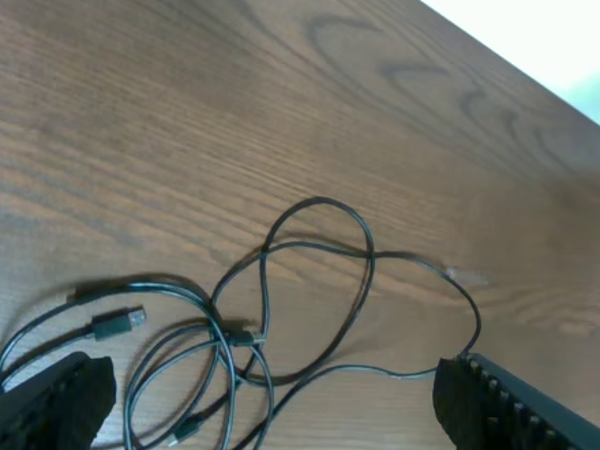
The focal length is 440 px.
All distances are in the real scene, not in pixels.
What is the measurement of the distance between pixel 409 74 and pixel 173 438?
44.8 centimetres

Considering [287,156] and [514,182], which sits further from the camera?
[514,182]

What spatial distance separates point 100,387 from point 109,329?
0.833 feet

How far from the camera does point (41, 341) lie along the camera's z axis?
0.309m

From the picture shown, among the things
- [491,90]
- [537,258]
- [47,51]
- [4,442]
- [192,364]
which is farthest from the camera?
[537,258]

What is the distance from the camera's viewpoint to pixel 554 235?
0.689 meters

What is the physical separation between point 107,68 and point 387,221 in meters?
0.318

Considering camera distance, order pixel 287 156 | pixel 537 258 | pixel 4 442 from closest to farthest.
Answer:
pixel 4 442
pixel 287 156
pixel 537 258

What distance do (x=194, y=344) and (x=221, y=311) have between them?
0.117 ft

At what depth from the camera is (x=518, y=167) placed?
0.638m

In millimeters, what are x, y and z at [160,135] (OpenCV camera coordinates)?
(-115, -73, 357)

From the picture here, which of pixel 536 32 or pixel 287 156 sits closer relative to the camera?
pixel 287 156

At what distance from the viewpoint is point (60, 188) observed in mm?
316

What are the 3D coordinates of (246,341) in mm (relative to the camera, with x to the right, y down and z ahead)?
(-46, 99, 376)

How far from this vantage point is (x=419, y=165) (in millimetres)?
525

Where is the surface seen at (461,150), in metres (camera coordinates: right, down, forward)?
(0.203, -0.094, 0.568)

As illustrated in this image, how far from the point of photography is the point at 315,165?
1.453ft

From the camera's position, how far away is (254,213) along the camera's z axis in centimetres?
40.5

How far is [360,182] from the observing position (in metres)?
0.476

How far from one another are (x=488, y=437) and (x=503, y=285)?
582 millimetres

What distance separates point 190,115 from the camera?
1.218ft

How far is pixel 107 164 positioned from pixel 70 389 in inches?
11.06

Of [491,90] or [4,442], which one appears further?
[491,90]
